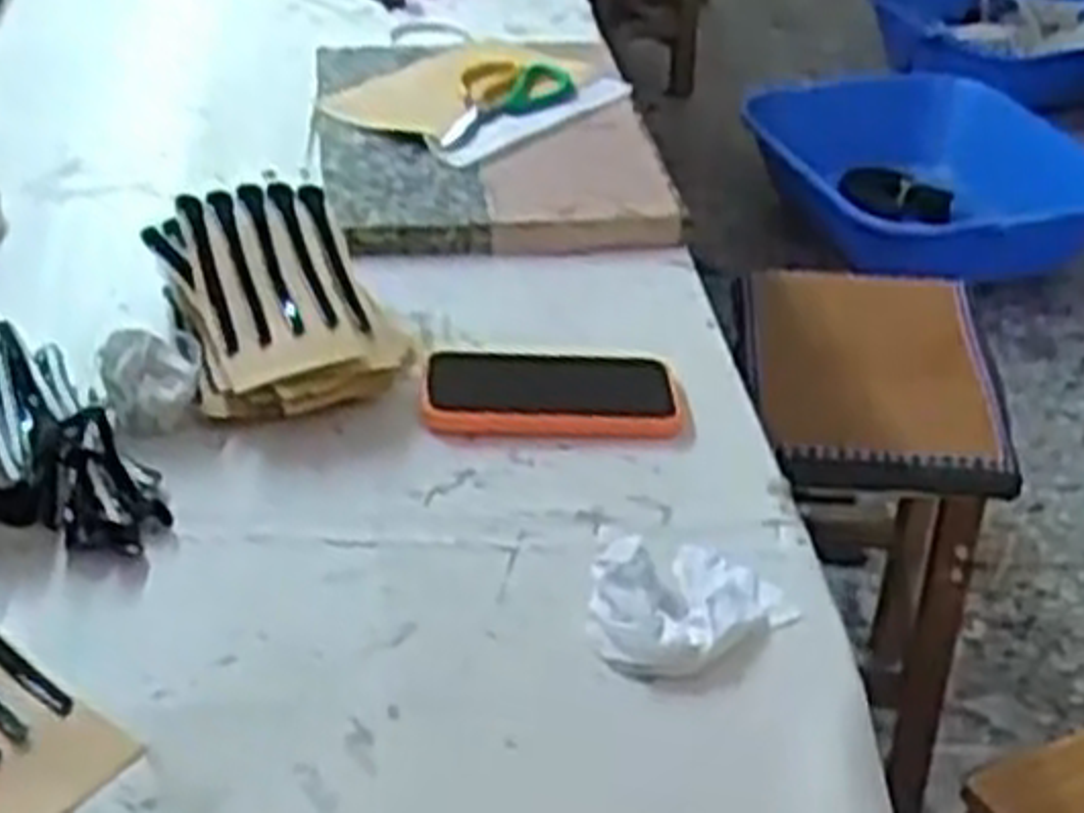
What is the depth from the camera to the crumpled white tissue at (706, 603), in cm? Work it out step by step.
Edges: (590, 578), (799, 615)
Real size across the line of sight ≈ 11.7 cm
Apparent size = √((799 - 590)² + (615 - 578)²) = 212 px
Focal length ≈ 1610 px
Distance = focal length · real size / apparent size = 1610 · 11.7 / 212 = 88.9 cm
